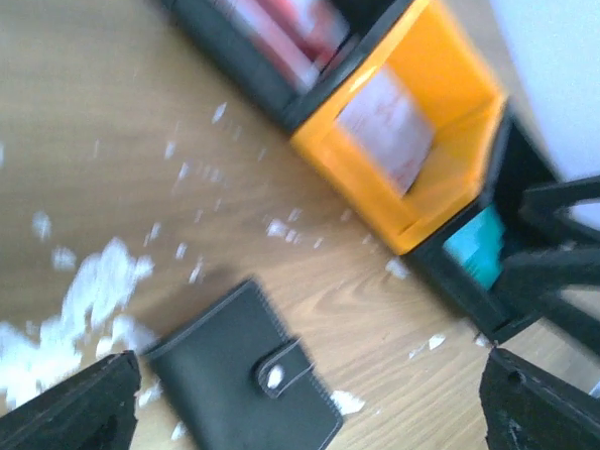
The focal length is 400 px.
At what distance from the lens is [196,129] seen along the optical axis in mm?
257

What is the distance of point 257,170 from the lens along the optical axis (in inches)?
10.83

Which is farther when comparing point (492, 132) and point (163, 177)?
point (492, 132)

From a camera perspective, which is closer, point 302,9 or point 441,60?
point 302,9

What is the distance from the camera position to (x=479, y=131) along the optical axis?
1.065ft

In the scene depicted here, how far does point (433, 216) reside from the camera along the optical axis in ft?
0.928

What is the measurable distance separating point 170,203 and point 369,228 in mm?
159

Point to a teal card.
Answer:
(476, 246)

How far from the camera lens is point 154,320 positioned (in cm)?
20.9

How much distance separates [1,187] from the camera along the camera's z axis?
0.189m

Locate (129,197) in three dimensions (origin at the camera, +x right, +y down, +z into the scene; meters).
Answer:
(-0.095, -0.015, 0.221)

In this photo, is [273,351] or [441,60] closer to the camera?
[273,351]

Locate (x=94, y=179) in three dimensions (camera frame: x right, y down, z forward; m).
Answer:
(-0.110, -0.025, 0.213)

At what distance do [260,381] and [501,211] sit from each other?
325 mm

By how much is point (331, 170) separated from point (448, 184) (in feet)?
0.315

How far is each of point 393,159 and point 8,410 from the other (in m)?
0.295

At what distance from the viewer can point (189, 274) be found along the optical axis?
0.227 meters

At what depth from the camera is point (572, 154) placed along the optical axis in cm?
60.7
